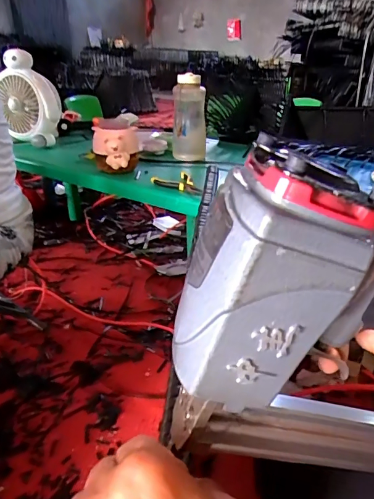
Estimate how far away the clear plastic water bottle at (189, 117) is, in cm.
131.9
